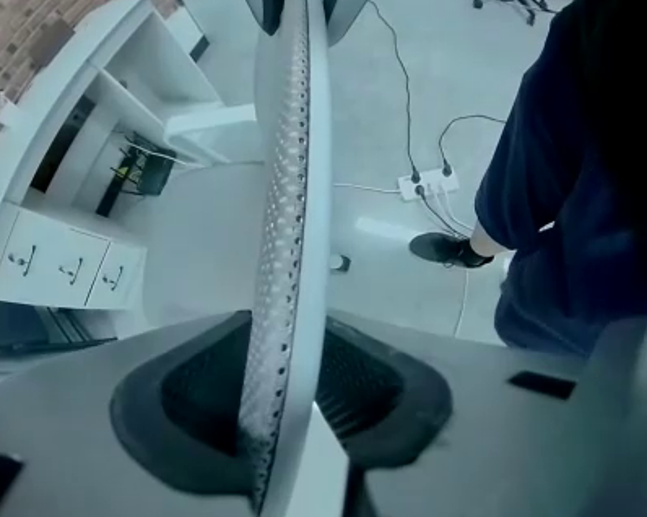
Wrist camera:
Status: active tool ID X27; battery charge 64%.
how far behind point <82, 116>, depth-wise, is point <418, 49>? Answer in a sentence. My estimate is 27.1 cm.
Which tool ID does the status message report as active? The active tool ID is X27.
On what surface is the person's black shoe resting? On the pale floor.
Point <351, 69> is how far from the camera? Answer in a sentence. I'd estimate 97.4 cm.
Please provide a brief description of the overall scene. The photo shows an indoor space with a pale floor, seen from above with strong wide-angle distortion. White furniture with drawers and open compartments stands on the left, while a person in dark blue clothing is partly visible on the right. Cables run across the floor, and a long, pale, perforated object occupies the centre of the view.
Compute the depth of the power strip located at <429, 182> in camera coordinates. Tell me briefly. About 85.7 cm.
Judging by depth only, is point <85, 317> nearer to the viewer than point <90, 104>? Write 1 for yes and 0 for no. 0
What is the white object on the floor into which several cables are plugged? A power strip.
